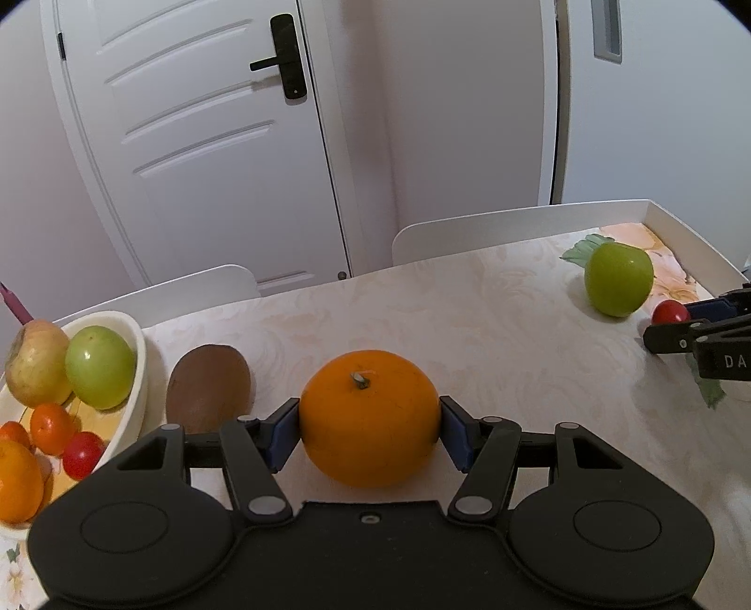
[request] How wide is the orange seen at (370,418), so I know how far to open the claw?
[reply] 5.4 cm.
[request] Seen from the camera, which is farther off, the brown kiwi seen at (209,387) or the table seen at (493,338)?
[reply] The table.
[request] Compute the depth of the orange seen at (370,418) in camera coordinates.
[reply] 11.9 cm.
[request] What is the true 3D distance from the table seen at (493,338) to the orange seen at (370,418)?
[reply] 12.0 cm.
